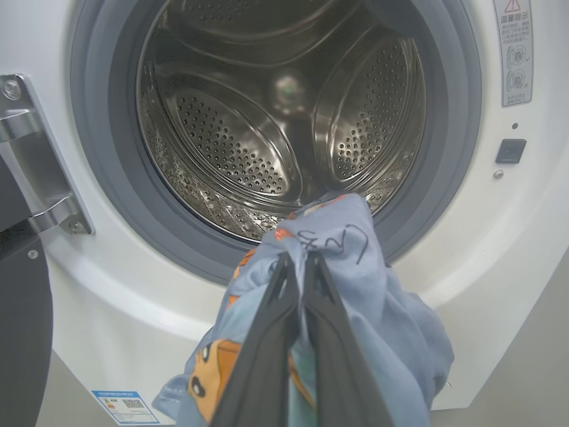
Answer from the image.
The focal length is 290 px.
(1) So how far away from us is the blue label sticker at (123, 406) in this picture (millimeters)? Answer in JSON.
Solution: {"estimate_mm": 430}
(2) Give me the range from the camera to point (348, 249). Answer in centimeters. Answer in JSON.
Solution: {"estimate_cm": 9.9}
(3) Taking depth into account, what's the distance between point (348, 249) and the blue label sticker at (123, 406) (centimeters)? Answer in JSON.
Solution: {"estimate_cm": 49.5}
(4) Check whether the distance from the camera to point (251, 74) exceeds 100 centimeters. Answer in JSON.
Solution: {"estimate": false}
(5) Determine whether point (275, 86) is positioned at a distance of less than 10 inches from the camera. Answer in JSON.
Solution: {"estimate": false}
